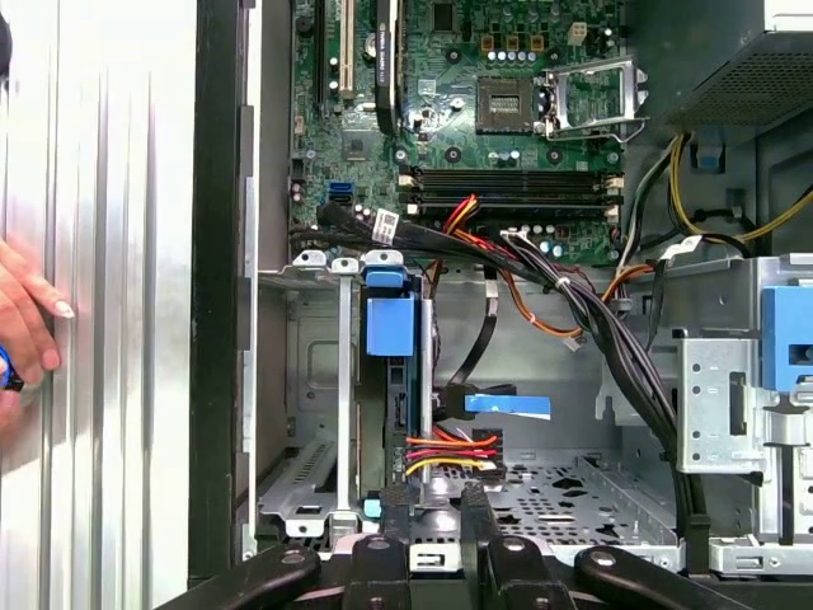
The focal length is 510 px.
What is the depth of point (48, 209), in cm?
39.1
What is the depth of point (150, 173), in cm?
39.0
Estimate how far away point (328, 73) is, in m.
0.368
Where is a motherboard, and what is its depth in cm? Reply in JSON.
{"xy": [430, 102], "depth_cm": 37.2}
